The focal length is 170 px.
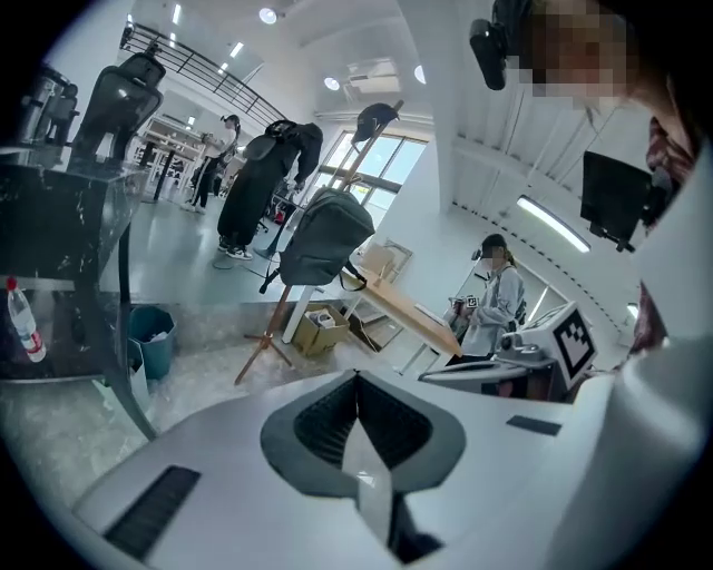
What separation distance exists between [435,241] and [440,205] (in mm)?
780

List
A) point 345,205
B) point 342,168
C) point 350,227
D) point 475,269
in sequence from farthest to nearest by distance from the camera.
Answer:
point 342,168 > point 475,269 > point 350,227 > point 345,205

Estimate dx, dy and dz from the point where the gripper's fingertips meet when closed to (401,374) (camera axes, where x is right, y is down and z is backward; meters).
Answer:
(0.506, 0.912, -1.585)

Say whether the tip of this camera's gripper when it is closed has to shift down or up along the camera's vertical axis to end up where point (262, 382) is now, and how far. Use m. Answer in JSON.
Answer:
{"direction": "down", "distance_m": 0.512}

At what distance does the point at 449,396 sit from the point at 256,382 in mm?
1100

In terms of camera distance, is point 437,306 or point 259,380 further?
point 437,306

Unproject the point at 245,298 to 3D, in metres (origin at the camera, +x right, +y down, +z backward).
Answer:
(-0.706, 0.075, -0.974)

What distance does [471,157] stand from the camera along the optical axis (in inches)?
60.62

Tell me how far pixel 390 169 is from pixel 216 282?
510.5cm

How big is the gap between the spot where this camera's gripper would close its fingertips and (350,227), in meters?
0.572

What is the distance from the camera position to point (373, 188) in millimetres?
4423

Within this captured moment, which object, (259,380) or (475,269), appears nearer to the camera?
(259,380)

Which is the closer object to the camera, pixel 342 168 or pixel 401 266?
pixel 401 266

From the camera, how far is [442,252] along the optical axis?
11.087 ft

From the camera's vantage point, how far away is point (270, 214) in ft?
10.188

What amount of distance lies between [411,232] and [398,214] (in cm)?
57.4

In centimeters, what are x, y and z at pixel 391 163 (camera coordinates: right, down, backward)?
(107.4, -365.4, -420.8)

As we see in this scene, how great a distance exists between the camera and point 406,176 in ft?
13.182

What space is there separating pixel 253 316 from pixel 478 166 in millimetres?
3244

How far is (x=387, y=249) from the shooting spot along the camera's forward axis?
374.5 centimetres

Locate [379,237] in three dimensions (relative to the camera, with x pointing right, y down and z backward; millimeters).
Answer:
(602, -1230, -4024)

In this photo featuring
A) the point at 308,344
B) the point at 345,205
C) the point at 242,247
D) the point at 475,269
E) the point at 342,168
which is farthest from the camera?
the point at 342,168

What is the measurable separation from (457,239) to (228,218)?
3.911 metres

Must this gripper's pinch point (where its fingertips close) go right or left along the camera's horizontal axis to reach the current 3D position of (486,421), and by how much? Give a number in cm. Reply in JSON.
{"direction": "right", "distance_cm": 4.1}

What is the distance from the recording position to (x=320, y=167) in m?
5.121

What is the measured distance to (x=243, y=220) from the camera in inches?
48.69

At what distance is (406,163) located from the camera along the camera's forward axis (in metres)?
4.020
